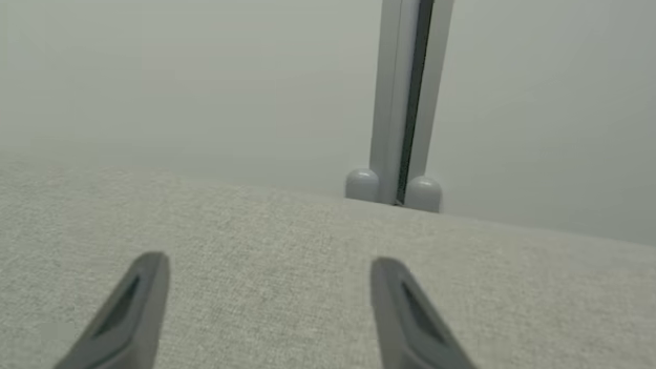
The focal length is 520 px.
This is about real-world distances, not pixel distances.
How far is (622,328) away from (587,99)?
346 mm

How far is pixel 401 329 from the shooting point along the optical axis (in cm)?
8.8

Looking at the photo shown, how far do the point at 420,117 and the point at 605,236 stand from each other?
234 millimetres

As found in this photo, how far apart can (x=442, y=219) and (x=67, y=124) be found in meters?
0.605

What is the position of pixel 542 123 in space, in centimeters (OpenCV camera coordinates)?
(21.1, -5.9, 54.2)

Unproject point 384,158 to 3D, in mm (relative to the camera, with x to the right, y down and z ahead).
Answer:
(64, -30, 609)

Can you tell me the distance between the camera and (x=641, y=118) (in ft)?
1.687

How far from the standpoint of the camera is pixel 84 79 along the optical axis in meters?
0.668

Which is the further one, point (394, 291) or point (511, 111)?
point (511, 111)

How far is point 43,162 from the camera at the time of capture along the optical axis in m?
0.381

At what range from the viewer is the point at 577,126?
533mm

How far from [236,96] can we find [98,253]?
39.1cm

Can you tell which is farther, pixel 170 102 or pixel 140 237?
pixel 170 102

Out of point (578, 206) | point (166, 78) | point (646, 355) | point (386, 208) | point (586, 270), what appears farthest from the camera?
point (166, 78)

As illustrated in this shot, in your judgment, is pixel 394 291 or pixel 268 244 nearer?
pixel 394 291

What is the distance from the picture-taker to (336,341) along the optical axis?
0.674 feet

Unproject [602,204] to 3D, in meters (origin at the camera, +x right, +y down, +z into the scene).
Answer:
(0.283, 0.022, 0.560)

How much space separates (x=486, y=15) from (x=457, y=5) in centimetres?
2.8

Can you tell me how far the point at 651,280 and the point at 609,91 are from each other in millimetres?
298

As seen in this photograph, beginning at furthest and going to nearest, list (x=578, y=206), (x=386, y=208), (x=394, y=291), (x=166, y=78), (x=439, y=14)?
(x=166, y=78) > (x=578, y=206) > (x=439, y=14) > (x=386, y=208) > (x=394, y=291)

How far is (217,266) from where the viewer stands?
249 mm

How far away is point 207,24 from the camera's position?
589mm

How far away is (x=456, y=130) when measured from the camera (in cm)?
57.1
